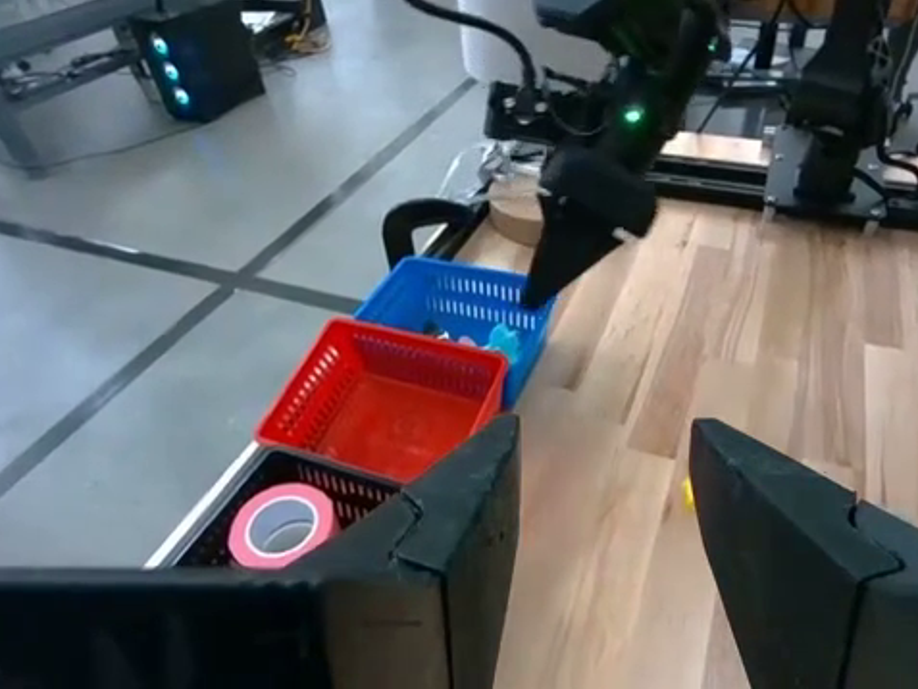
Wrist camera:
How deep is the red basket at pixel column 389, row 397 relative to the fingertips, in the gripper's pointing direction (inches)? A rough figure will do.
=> Projected onto the approach axis, the distance from the fingertips to the red basket at pixel column 389, row 397 comes to 14 inches.
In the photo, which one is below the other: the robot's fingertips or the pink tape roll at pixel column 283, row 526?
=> In the photo, the pink tape roll at pixel column 283, row 526 is below the robot's fingertips.
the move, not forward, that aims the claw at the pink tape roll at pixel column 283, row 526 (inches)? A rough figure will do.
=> Pointing the fingers straight at the pink tape roll at pixel column 283, row 526 calls for a shift of 7 inches left and 7 inches down.
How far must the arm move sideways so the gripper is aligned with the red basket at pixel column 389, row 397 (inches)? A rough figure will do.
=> To line the gripper up with the red basket at pixel column 389, row 397, it needs to move 6 inches left.
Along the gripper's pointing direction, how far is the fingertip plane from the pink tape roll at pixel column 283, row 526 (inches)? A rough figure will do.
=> Moving straight along its axis, the tool tip reaches the level of the pink tape roll at pixel column 283, row 526 after 9 inches.
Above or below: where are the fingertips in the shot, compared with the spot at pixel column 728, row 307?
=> The fingertips appear below the spot at pixel column 728, row 307 in the shot.
